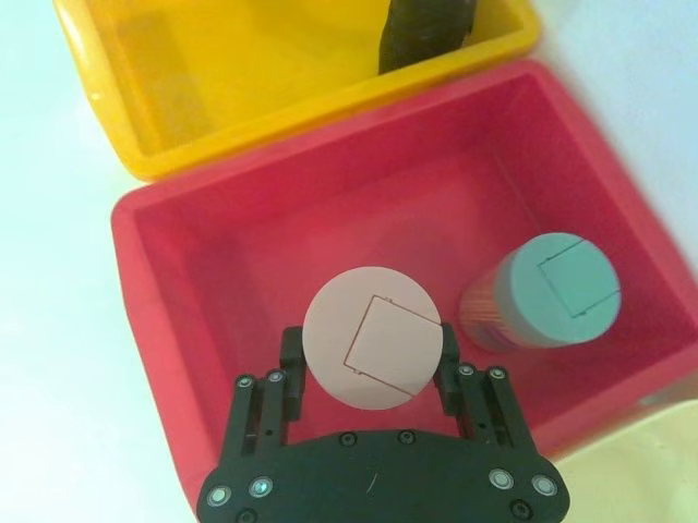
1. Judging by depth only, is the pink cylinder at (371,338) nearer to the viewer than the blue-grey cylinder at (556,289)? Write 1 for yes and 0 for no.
1
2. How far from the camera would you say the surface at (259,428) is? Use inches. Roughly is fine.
5 inches
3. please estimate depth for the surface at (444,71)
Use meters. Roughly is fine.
0.23 meters
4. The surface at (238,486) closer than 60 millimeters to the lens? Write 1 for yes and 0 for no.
0
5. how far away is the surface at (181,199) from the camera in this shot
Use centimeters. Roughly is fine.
20 centimeters
